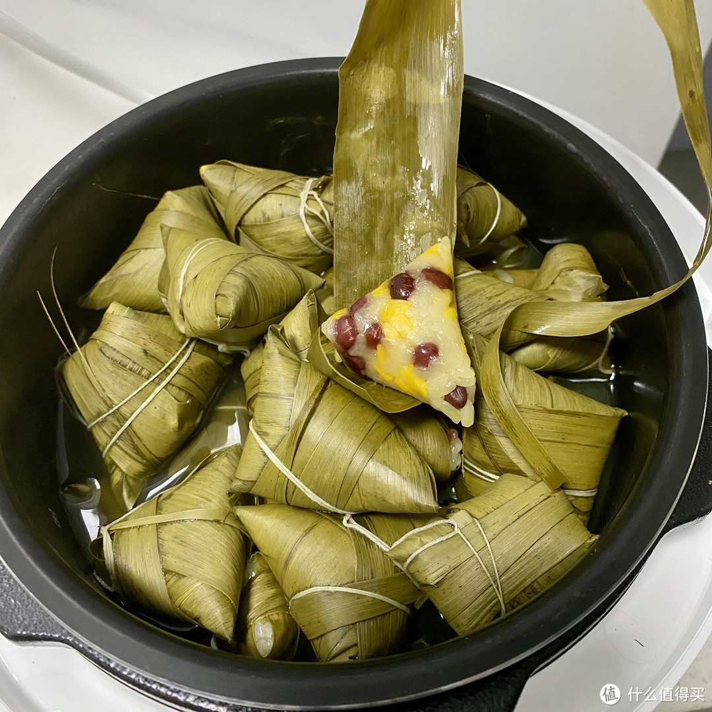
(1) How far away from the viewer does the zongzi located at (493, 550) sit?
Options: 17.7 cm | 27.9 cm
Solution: 27.9 cm
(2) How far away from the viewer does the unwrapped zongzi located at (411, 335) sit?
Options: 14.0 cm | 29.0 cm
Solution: 29.0 cm
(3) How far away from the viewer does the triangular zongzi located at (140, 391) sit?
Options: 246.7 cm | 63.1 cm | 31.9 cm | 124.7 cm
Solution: 31.9 cm
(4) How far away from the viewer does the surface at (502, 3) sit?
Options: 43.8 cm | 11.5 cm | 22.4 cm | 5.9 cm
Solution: 43.8 cm
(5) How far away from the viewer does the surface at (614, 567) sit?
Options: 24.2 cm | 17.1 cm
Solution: 24.2 cm
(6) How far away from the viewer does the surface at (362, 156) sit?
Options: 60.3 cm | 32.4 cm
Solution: 32.4 cm
